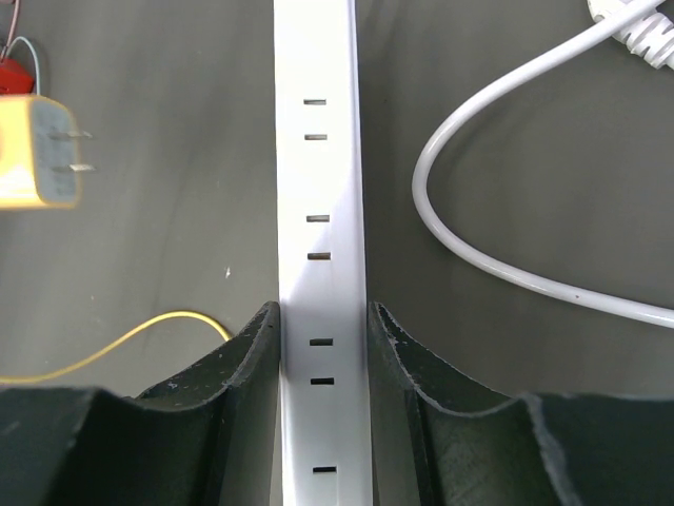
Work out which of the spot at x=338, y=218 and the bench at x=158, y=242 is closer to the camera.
the spot at x=338, y=218
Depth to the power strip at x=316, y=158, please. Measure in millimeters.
147 mm
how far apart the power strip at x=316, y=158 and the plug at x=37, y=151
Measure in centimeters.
10.4 cm
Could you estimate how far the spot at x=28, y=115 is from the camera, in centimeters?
15.1 cm
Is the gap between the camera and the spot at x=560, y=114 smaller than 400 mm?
yep
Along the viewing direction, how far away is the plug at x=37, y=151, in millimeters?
151 mm
